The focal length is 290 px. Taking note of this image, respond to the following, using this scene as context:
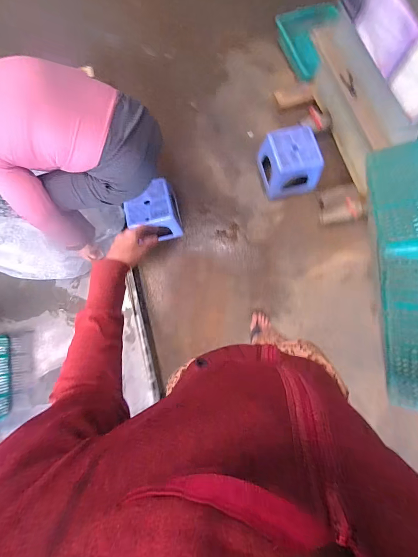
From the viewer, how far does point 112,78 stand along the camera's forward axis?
1683 millimetres

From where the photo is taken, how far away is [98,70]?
172.3 cm

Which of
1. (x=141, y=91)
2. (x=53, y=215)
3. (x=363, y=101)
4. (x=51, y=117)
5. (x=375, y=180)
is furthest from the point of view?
(x=141, y=91)

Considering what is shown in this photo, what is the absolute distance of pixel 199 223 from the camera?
1.511 m

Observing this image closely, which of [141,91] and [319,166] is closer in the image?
[319,166]

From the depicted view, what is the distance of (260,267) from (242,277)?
0.106 m

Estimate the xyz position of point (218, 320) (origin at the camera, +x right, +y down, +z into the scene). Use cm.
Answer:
(4.7, 20.2, 146.2)

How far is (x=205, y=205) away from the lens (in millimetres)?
1540

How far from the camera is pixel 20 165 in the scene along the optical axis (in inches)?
32.77

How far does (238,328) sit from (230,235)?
469 millimetres

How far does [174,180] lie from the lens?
1.547 meters

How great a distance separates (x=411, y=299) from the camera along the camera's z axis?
1.231ft

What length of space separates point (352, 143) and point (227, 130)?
0.679 m

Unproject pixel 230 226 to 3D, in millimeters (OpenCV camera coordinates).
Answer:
(115, -275, 1500)

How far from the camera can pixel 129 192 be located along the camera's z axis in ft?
3.297

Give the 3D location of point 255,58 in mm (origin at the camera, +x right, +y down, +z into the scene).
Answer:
(275, -1310, 1591)

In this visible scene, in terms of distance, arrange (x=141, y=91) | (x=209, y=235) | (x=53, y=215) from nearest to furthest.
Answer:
(x=53, y=215), (x=209, y=235), (x=141, y=91)

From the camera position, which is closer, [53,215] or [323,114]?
[53,215]

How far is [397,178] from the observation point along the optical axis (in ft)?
1.557

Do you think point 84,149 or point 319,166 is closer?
point 84,149

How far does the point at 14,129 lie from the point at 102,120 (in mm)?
237

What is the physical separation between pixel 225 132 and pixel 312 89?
54.6 centimetres

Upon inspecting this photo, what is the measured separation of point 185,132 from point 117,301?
4.693ft
